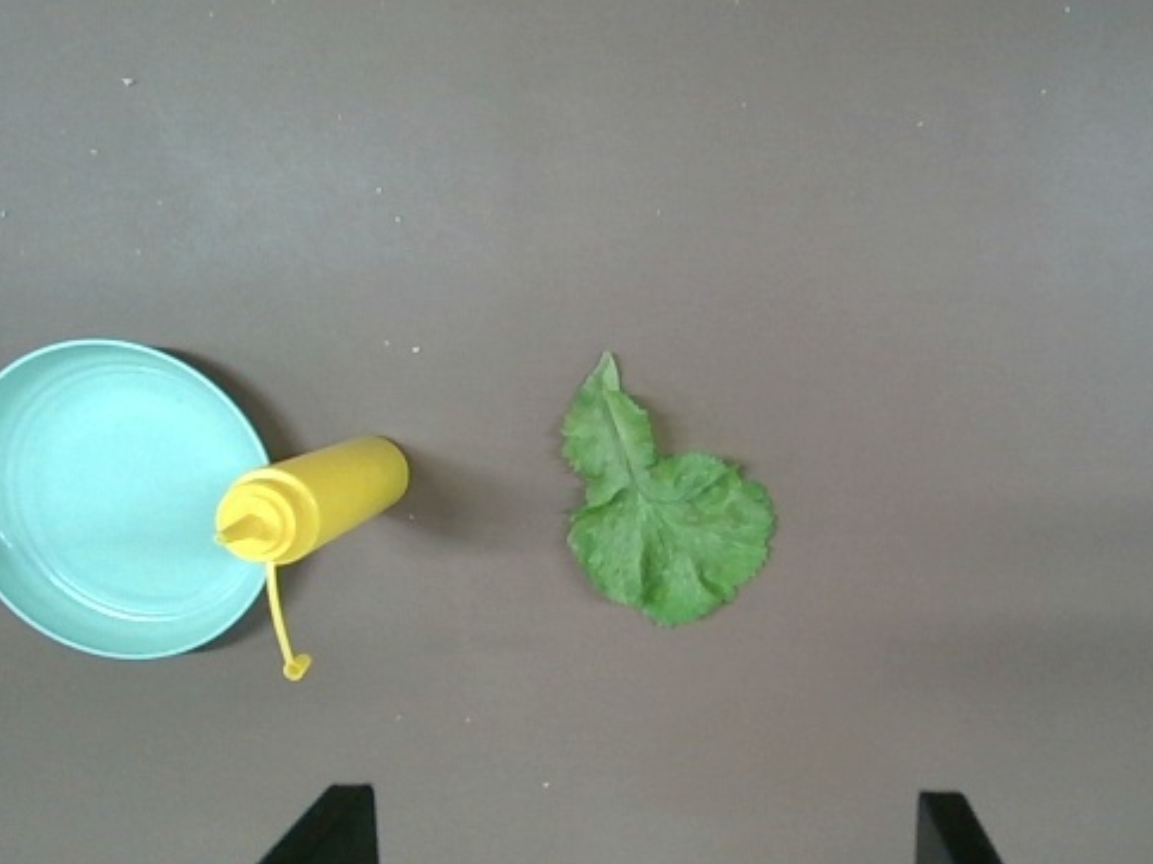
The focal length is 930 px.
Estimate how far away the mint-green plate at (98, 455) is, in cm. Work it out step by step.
True span: about 19.6 cm
Opposite edges: (109, 341), (109, 655)
Span in the image = 655 - 341 = 314 px
Depth = focal length * true span / span in the image = 930 * 19.6 / 314 = 58.1 cm
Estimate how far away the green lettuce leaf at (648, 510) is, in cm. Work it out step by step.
True span: about 14.3 cm
Opposite edges: (562, 436), (737, 587)
Span in the image = sqrt((737 - 562)^2 + (587 - 436)^2) = 231 px
Depth = focal length * true span / span in the image = 930 * 14.3 / 231 = 57.6 cm
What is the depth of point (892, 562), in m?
0.580
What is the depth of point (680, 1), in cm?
52.3
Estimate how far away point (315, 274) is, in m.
0.553
